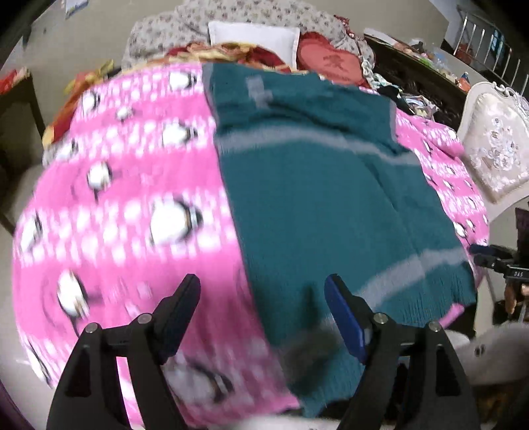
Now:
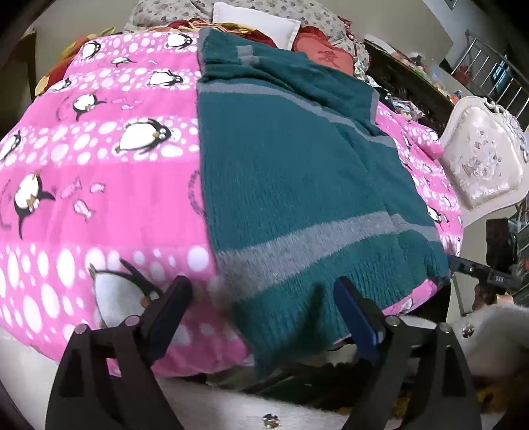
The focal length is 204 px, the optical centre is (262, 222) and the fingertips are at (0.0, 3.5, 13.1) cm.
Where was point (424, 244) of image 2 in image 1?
[450, 275]
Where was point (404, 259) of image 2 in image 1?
[431, 297]
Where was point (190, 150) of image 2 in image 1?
[227, 238]
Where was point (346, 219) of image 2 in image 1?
[379, 275]
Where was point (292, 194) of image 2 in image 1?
[328, 266]
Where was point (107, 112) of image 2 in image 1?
[126, 189]
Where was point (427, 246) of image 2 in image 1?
[453, 275]
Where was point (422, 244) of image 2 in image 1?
[448, 276]
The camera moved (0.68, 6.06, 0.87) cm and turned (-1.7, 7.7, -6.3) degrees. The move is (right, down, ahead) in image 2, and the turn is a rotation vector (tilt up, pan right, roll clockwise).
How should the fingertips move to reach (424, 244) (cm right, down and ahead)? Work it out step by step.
Same point in image 1: (450, 275)
Lens distortion: too large to triangulate
Depth ≈ 20.2 cm
Right of the camera ≈ 21.1 cm
Down from the camera ≈ 2.9 cm
From the fingertips = (right, down, depth) − fingertips = (21.1, 2.9, 20.2) − (0.0, 3.5, 13.1) = (21.1, -0.6, 7.1) cm
Would closing now pinch that exact spot? no
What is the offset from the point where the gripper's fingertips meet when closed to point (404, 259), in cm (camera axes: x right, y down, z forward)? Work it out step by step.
Same point in image 1: (431, 297)
Lens distortion: too large to triangulate
Depth ≈ 17.8 cm
Right of the camera ≈ 15.3 cm
Down from the camera ≈ 4.0 cm
From the fingertips = (right, down, depth) − fingertips = (15.3, 4.0, 17.8) − (0.0, 3.5, 13.1) = (15.3, 0.5, 4.7) cm
Would closing now pinch that exact spot? no
